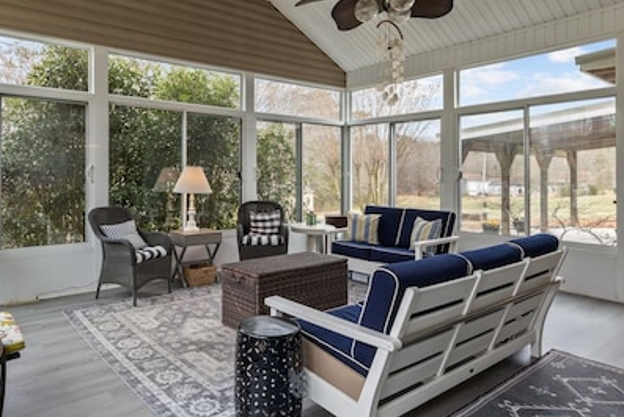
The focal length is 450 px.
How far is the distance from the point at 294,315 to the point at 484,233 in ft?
15.2

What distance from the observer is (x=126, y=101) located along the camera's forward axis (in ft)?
17.2

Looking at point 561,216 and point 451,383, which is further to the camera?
point 561,216

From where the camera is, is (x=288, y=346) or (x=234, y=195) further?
(x=234, y=195)

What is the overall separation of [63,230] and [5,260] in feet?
2.14

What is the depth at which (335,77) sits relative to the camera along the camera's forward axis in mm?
7585

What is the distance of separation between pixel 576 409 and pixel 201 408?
209cm

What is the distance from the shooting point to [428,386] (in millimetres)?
2433

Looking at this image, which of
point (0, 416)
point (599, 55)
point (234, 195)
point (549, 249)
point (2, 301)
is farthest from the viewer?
point (234, 195)

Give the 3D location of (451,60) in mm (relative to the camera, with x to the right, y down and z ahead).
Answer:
(1894, -2051, 6432)

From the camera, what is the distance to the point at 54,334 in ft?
11.9

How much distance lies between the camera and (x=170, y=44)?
553 centimetres

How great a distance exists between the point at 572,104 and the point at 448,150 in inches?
59.8

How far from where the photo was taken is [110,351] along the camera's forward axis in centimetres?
330

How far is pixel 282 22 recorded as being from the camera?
22.3ft

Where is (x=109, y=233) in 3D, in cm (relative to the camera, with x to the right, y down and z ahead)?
(-221, 27, 473)

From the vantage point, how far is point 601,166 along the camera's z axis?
5.42 metres

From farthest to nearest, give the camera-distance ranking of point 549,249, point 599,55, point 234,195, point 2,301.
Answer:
point 234,195, point 599,55, point 2,301, point 549,249

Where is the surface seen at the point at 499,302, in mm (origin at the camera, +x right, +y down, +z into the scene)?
(1016, 516, 2646)

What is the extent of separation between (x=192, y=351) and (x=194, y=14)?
14.4 feet

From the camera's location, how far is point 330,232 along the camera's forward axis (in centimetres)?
595

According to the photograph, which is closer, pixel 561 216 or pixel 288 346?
pixel 288 346

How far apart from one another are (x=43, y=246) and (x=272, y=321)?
359 centimetres
